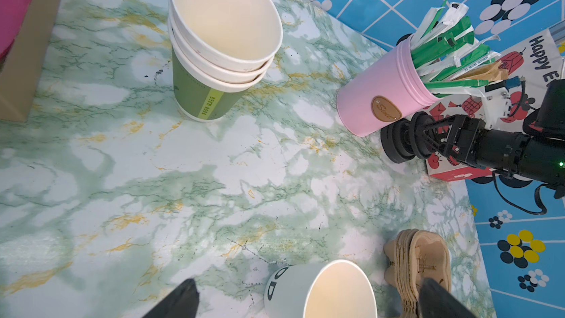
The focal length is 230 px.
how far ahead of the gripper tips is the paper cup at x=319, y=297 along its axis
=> roughly 0.124m
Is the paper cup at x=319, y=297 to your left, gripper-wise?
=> no
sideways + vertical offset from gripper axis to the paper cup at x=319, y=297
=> right by 0.020m, down by 0.188m
